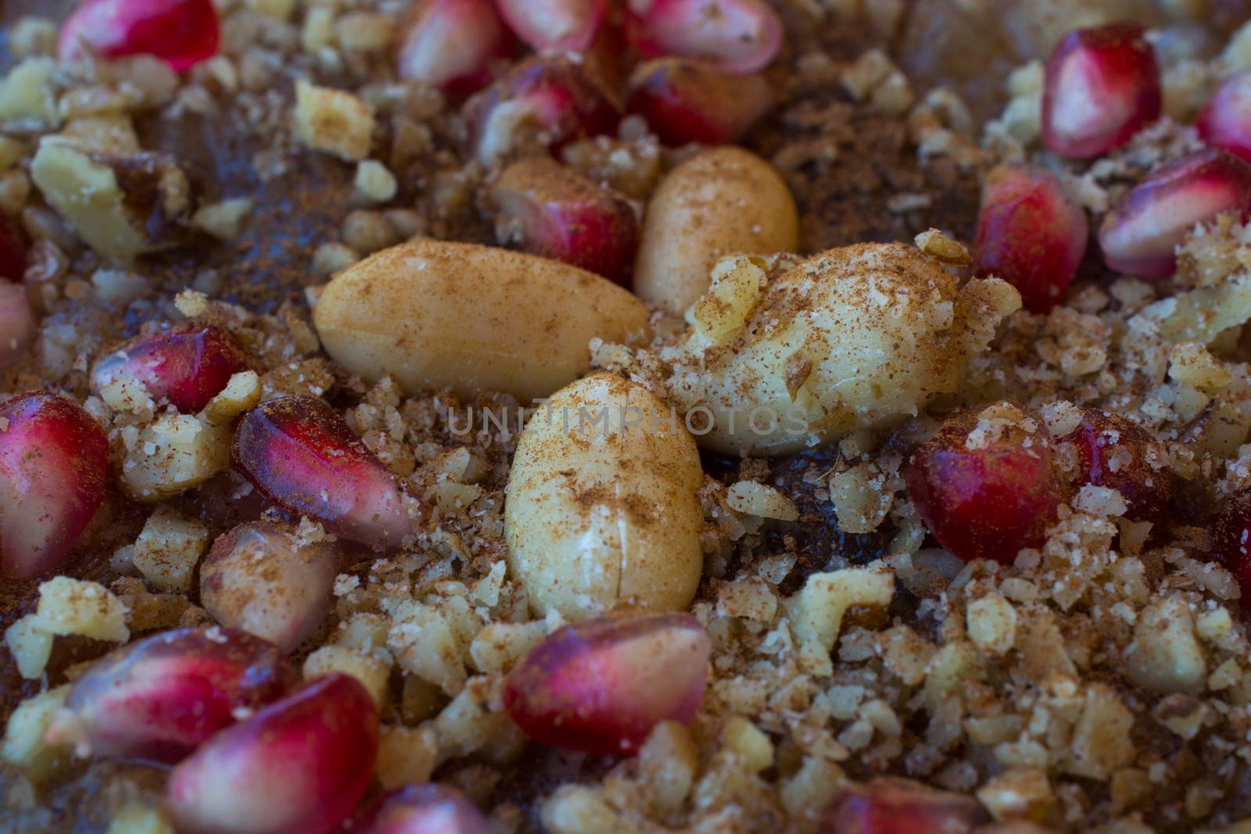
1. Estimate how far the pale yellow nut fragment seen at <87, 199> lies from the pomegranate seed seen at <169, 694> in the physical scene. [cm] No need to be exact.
Roughly 3 centimeters
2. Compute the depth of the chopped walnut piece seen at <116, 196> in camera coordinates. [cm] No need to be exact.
Roughly 9 centimeters
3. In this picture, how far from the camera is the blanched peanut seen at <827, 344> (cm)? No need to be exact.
Roughly 8 centimeters
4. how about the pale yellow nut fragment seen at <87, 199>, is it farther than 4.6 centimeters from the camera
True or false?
True
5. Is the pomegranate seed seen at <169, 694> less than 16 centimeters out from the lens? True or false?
True
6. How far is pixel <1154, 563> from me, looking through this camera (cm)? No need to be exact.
Roughly 8 centimeters
